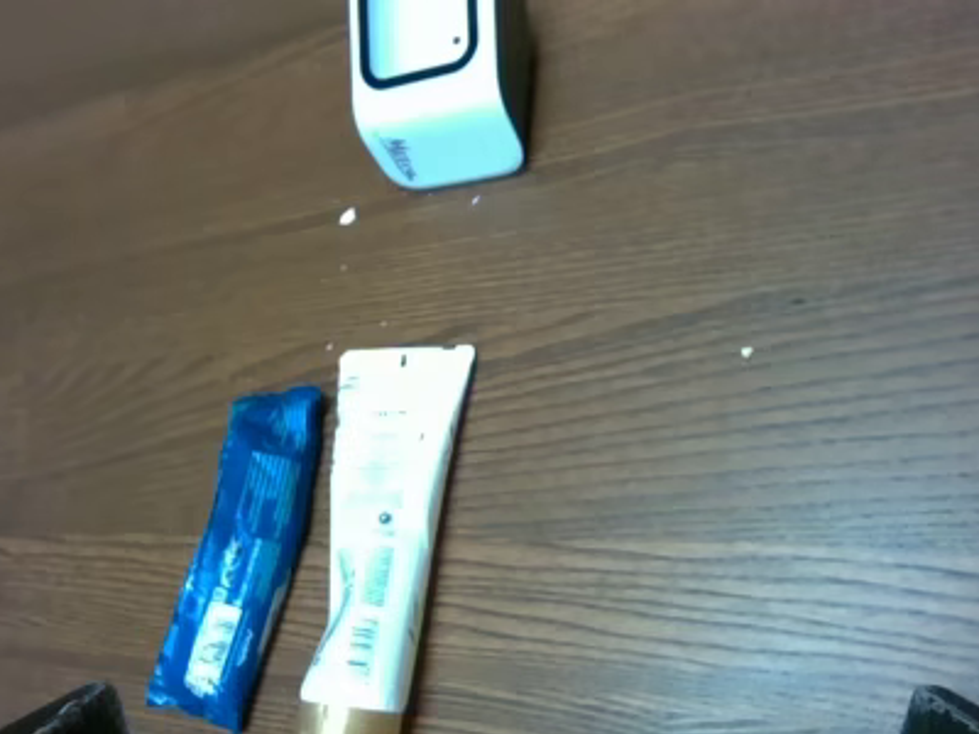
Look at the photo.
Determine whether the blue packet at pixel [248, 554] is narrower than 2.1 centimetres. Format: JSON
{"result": false}
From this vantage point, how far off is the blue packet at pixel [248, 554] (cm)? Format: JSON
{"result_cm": 40.9}
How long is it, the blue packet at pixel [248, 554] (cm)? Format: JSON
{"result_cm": 18.0}
